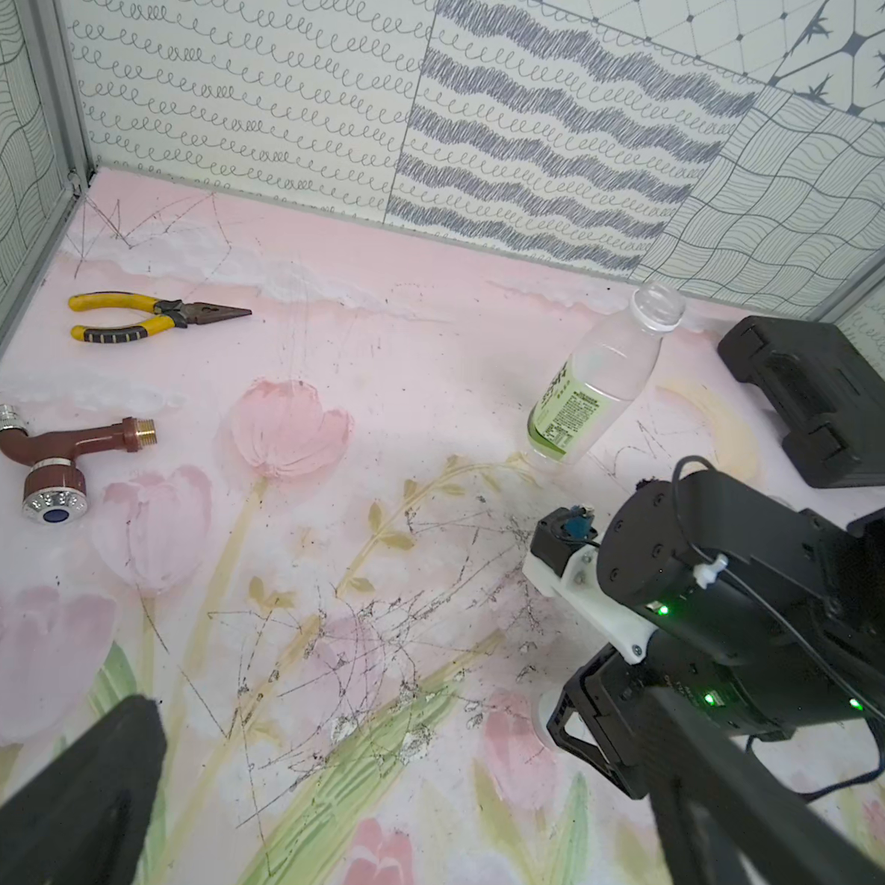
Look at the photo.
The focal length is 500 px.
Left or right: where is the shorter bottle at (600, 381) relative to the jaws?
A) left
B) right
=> B
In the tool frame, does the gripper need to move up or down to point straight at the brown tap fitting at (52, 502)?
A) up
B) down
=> B
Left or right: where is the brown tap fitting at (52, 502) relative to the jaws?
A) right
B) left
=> B
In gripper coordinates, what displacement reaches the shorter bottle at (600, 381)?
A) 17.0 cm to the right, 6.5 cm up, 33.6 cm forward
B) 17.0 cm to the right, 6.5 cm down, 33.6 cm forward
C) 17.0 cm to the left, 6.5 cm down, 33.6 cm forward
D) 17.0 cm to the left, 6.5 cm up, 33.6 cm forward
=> B
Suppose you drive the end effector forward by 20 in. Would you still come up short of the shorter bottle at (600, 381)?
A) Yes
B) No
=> B
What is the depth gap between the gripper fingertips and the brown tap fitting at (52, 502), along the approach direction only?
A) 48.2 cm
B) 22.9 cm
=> B
